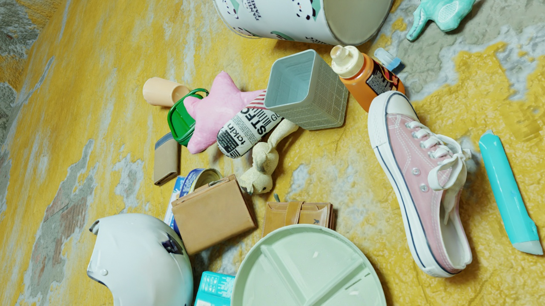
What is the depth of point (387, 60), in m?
0.60
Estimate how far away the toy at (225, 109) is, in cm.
78.8
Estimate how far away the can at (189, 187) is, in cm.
76.4
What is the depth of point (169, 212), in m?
0.79
